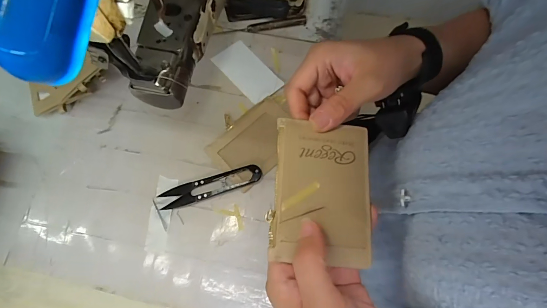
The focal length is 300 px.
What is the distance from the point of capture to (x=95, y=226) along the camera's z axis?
1.133ft

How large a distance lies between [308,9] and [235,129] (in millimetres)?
218

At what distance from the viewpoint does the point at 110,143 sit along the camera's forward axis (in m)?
0.375

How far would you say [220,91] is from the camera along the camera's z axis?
1.337 ft

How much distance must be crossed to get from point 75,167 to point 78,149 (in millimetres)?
23

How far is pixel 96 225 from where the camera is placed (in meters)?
0.345

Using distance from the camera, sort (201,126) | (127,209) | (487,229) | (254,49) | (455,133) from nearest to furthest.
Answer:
1. (487,229)
2. (455,133)
3. (127,209)
4. (201,126)
5. (254,49)

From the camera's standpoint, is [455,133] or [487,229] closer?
[487,229]

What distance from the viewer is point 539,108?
0.215m

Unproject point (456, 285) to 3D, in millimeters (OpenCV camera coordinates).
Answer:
(130, 94, 216)

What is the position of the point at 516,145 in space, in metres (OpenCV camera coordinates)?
(0.177, -0.007, 0.222)

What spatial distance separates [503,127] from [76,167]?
17.02 inches

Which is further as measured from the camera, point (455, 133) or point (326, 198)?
point (455, 133)

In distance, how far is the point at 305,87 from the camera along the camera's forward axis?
0.838 ft

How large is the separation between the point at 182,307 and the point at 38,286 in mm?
157

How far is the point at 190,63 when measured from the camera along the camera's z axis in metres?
0.268

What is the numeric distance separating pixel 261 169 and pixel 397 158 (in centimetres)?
15.4

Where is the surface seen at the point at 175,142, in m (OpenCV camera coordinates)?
(-0.122, -0.014, 0.378)

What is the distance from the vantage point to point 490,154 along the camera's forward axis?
0.762 ft

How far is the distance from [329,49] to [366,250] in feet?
0.525

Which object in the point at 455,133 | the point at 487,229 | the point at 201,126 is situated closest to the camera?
the point at 487,229

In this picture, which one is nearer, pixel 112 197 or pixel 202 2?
pixel 202 2

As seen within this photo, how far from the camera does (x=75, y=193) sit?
356 mm
